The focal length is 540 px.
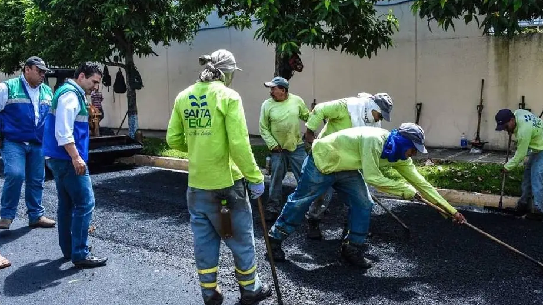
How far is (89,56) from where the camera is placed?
11332mm

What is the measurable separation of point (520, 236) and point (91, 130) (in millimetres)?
8181

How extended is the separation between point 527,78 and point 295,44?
16.3ft

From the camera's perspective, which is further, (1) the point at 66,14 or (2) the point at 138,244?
(1) the point at 66,14

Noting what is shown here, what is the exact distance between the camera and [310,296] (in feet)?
13.6

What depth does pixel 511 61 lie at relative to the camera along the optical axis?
10.1 meters

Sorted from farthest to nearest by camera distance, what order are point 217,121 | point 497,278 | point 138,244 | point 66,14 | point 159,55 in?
point 159,55 > point 66,14 > point 138,244 > point 497,278 > point 217,121

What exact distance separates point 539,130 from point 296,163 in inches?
109

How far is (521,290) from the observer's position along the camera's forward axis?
4.15m

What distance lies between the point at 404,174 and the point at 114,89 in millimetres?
11983

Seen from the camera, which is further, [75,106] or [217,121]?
[75,106]

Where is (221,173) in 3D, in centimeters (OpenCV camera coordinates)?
(-35, 15, 378)

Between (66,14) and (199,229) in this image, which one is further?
(66,14)

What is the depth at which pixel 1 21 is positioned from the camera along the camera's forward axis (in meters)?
14.6

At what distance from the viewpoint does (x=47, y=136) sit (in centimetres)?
466

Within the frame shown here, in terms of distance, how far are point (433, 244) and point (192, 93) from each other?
117 inches

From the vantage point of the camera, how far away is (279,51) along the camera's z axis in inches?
314

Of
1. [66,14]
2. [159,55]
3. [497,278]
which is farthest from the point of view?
[159,55]

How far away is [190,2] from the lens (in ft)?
31.6

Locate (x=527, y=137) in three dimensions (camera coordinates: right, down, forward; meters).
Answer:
(2.82, -0.17, 5.96)

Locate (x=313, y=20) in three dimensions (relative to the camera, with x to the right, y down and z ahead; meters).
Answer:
(0.61, -1.93, 7.97)

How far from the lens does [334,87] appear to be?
40.7ft

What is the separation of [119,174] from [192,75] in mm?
6479
